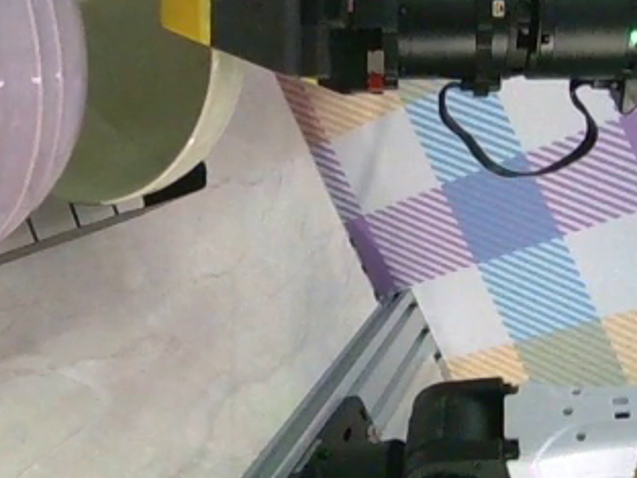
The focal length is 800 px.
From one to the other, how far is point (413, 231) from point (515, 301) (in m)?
0.121

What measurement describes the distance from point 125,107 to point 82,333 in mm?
136

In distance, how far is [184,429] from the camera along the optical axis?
486 millimetres

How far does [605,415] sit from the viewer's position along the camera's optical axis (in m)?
0.491

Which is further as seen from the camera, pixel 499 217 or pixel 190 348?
pixel 499 217

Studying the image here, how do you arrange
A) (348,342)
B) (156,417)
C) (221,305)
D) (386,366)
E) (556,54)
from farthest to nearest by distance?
1. (386,366)
2. (348,342)
3. (221,305)
4. (156,417)
5. (556,54)

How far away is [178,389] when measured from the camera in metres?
0.495

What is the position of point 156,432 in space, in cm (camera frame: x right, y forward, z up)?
(-9.4, 46.4, -11.1)

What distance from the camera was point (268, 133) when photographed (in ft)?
2.321

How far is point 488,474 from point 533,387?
6.5cm

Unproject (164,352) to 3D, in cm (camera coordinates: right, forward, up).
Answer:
(-9.5, 49.3, -6.9)

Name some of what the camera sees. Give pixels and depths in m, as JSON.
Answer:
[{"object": "green bowl", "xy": [135, 23], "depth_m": 0.364}]

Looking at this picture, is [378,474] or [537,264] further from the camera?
[537,264]

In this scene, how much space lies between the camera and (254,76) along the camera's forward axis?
0.717 metres

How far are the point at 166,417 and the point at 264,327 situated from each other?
0.140 meters

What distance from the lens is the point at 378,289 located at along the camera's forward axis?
885mm

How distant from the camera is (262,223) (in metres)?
0.648

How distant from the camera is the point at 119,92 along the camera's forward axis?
0.375m
